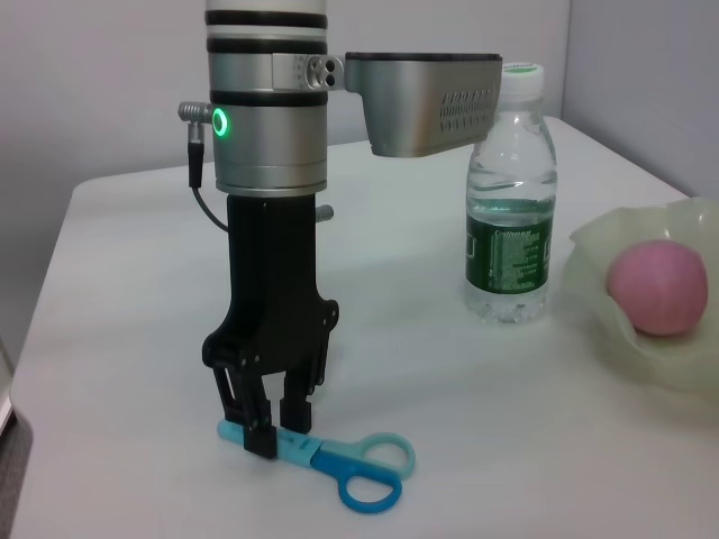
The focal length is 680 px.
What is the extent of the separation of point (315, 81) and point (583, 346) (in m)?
0.277

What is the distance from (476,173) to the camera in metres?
0.459

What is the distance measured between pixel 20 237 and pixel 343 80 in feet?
2.086

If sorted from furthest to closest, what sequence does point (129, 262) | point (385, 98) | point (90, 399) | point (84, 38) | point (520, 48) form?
1. point (520, 48)
2. point (84, 38)
3. point (129, 262)
4. point (90, 399)
5. point (385, 98)

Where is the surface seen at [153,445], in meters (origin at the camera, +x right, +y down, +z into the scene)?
(-0.130, 0.106, 0.417)

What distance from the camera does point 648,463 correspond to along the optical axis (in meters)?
0.385

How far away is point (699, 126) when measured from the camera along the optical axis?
0.650 metres

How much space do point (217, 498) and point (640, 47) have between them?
618mm

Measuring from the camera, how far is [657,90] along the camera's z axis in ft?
2.317

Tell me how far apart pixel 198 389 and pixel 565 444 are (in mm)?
239

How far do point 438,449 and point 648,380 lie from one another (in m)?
0.151

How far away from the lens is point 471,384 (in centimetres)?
44.9

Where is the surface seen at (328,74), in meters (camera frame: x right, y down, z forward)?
(-0.018, -0.092, 0.321)

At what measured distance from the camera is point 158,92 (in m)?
0.783

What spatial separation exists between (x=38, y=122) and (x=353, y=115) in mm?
362

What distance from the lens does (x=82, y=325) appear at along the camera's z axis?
1.756 feet

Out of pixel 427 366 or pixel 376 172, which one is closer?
pixel 427 366

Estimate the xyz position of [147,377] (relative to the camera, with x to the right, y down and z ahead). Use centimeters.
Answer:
(-15.2, 7.4, 47.4)

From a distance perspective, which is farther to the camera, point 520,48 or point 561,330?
point 520,48

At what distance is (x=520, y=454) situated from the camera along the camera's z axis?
0.395 m

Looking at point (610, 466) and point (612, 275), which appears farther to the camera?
point (612, 275)

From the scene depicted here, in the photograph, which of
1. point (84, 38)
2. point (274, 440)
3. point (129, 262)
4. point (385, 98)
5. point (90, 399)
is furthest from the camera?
point (84, 38)

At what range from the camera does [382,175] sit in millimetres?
763
